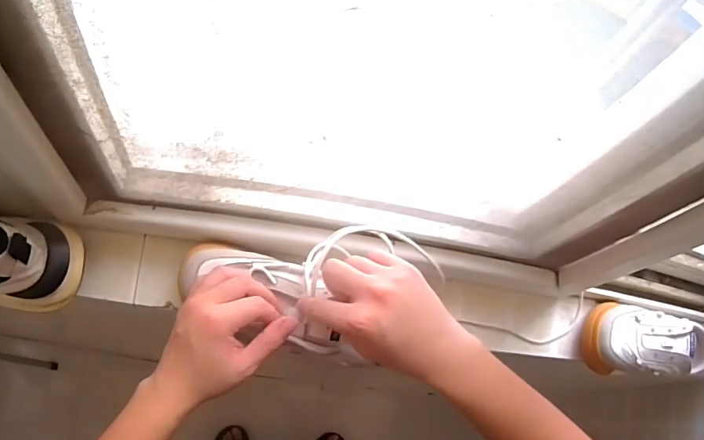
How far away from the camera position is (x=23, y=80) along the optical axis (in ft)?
0.87

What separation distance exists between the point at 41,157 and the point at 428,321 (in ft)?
1.17

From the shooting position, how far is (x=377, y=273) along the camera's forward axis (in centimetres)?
40.8

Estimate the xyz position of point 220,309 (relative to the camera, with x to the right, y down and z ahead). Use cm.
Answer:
(-11.0, 7.5, 39.2)

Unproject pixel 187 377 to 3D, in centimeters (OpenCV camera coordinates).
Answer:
(-13.9, 13.3, 37.9)

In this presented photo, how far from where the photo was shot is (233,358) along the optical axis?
0.39m

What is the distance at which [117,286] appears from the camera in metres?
0.49

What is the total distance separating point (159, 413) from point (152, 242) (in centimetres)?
22.0

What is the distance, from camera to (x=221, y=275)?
428mm

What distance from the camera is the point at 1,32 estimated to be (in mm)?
217

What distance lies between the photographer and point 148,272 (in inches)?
20.13

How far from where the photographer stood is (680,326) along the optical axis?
1.876ft

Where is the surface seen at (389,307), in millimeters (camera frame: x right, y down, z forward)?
(31, 70, 389)

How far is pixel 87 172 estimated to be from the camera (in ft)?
1.30
